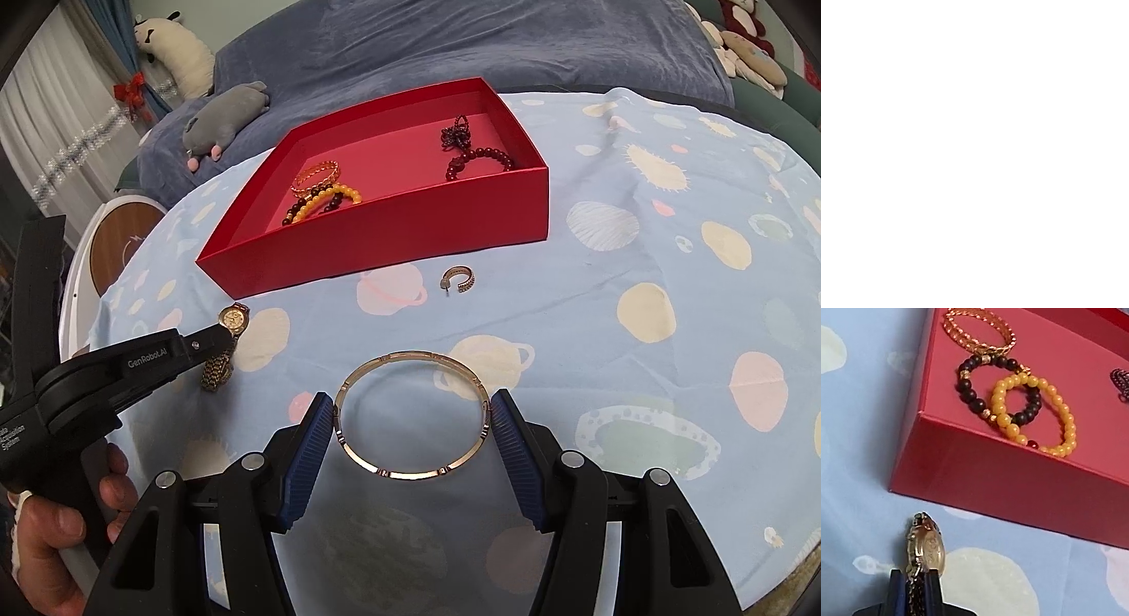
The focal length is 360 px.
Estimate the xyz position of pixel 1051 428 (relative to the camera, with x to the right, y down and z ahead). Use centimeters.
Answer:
(4.9, -2.1, 22.2)

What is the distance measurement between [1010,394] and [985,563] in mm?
117

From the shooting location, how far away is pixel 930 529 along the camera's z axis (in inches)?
5.47

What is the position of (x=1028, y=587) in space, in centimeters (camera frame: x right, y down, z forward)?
(2.5, 5.4, 14.9)

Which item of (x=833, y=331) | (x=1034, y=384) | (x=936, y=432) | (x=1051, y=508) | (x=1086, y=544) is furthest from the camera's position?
(x=1034, y=384)

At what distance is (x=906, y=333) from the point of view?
0.737ft

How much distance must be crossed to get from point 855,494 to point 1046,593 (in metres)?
0.095

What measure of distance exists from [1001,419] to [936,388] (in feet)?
0.135

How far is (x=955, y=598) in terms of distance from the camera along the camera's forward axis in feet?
0.433

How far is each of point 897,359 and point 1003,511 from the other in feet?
0.369

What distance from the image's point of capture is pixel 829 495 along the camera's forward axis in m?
0.136

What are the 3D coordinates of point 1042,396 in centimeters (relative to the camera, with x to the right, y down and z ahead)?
(4.7, -4.5, 24.0)

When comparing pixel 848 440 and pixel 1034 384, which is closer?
pixel 848 440

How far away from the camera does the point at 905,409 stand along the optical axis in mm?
181

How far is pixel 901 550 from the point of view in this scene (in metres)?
0.135

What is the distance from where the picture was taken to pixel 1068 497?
0.147m

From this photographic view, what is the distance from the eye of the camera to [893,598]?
0.319ft

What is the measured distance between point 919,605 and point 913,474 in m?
0.051

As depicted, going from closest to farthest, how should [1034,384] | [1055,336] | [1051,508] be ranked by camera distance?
[1051,508]
[1034,384]
[1055,336]

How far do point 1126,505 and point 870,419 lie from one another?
0.419ft

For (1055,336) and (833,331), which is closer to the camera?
(833,331)

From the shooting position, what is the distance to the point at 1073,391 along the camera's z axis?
0.862 ft
